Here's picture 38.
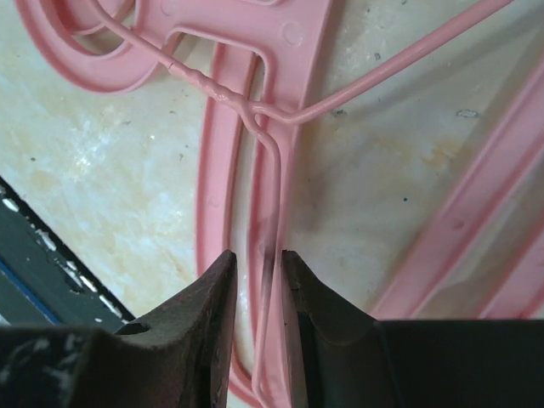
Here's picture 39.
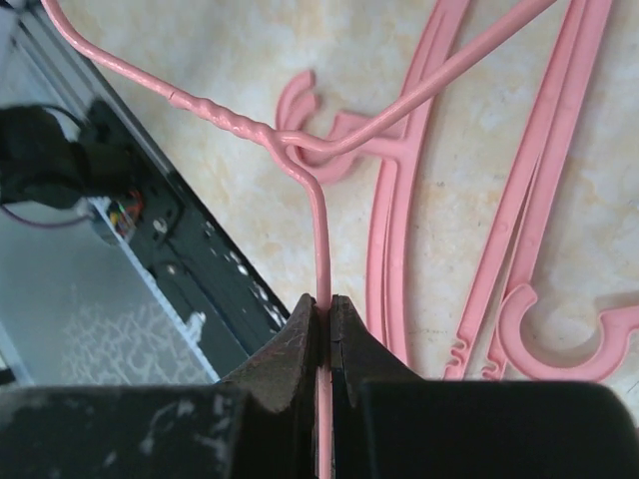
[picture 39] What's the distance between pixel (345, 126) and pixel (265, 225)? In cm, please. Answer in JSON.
{"answer_cm": 12.6}
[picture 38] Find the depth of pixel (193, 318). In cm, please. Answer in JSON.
{"answer_cm": 8.0}
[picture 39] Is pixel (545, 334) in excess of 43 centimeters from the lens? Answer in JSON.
{"answer": false}
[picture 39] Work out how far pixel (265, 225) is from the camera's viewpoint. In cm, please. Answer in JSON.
{"answer_cm": 42.4}
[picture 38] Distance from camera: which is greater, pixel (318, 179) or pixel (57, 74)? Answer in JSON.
{"answer": "pixel (57, 74)"}
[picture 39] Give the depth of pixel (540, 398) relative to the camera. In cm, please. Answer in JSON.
{"answer_cm": 3.3}
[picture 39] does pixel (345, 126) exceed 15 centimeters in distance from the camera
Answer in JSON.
{"answer": true}
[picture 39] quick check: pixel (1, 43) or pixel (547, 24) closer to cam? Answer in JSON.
{"answer": "pixel (547, 24)"}
